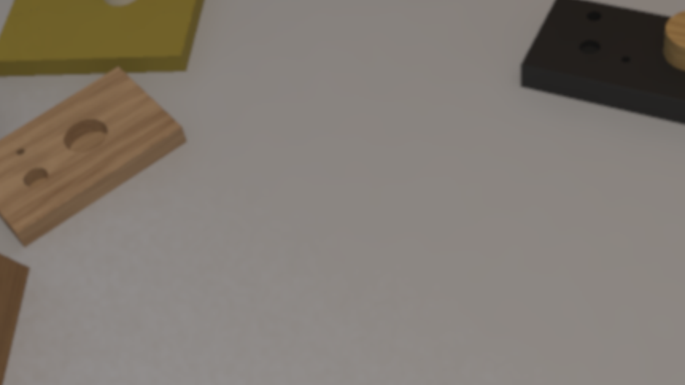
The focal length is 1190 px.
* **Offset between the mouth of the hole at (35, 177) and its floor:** 0.8cm
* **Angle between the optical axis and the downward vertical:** 41°
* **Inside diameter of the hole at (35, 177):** 1.3cm
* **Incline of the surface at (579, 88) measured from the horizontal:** 90°
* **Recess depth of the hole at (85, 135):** 1.0cm
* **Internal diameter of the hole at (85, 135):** 2.3cm
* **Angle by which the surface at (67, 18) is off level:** 0°
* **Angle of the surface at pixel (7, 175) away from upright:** 90°
